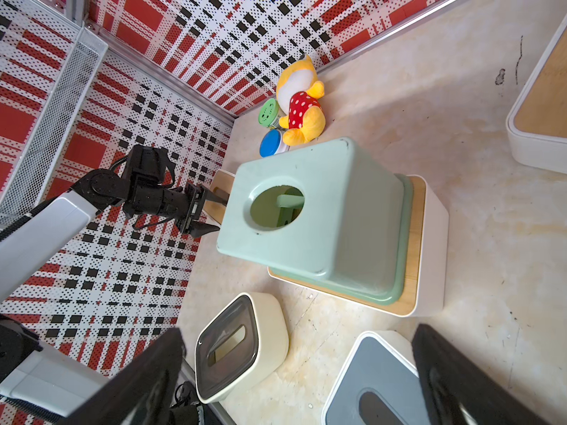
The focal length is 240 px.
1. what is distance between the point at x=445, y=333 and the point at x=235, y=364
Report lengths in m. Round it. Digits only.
0.31
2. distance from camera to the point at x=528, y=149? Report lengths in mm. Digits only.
223
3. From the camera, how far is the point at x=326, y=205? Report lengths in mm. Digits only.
178
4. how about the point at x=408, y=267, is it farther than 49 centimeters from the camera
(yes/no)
no
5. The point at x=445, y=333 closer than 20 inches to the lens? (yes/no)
yes
